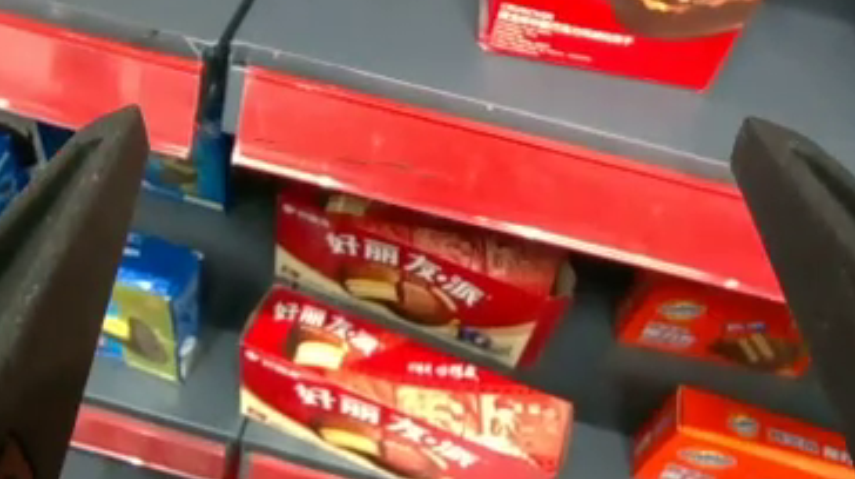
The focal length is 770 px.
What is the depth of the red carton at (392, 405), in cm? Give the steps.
True size ≈ 23.6 cm
Edge pixels: (243, 344), (556, 472)
Size in pixels = √((556 − 243)² + (472 − 344)²) = 338 px
Depth = focal length × true size / size in pixels = 770 × 23.6 / 338 = 53.8 cm
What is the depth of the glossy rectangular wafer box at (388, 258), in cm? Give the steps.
True size ≈ 25.1 cm
Edge pixels: (278, 222), (559, 315)
Size in pixels = √((559 − 278)² + (315 − 222)²) = 296 px
Depth = focal length × true size / size in pixels = 770 × 25.1 / 296 = 65.3 cm
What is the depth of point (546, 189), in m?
0.310
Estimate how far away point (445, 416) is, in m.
0.537
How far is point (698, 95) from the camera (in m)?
0.334
